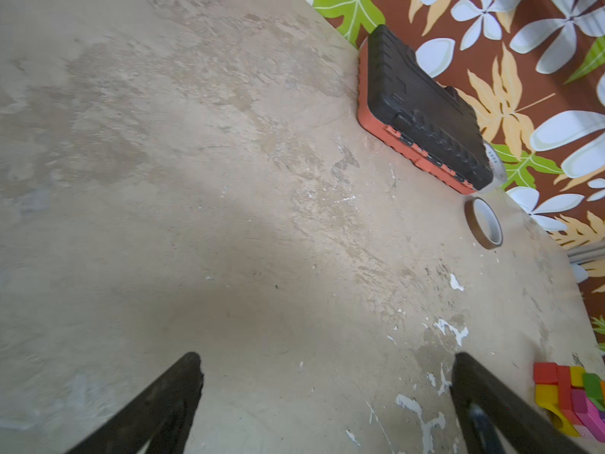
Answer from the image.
* **forward end effector travel left to the tower at x=582, y=401:** 0.134 meters
* **lateral move to align with the tower at x=582, y=401:** 0.336 meters to the right
